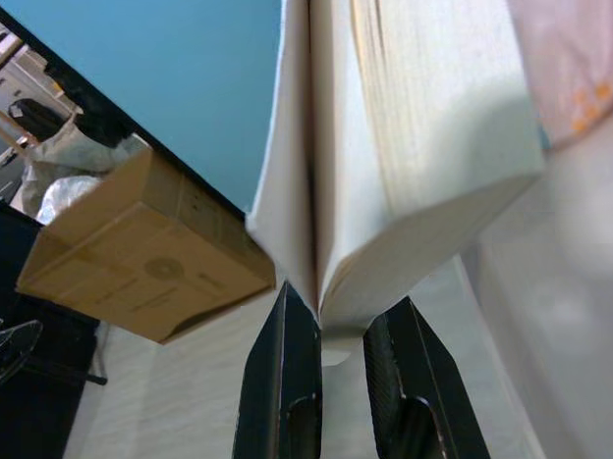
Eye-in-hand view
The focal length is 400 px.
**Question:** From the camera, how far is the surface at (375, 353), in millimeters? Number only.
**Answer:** 77

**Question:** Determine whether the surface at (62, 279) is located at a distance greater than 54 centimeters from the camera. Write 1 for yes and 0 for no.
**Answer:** 1

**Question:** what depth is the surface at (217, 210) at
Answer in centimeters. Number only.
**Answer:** 98.9

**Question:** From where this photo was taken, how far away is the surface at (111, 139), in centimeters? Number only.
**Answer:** 114.7

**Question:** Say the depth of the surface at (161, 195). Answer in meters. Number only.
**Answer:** 0.841

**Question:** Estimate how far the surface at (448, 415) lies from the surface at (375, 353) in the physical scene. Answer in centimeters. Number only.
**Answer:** 1.7

